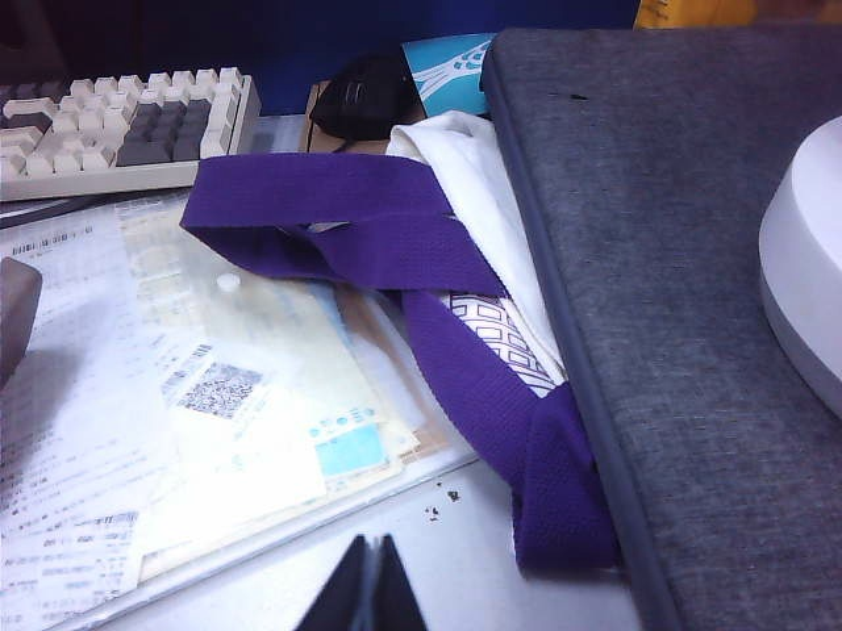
To be in line with the grey laptop sleeve at (x=686, y=263), the fingertips should slide eleven centimetres to the right.
The gap from the gripper tips to the purple strap at (x=395, y=263) is around eighteen centimetres.
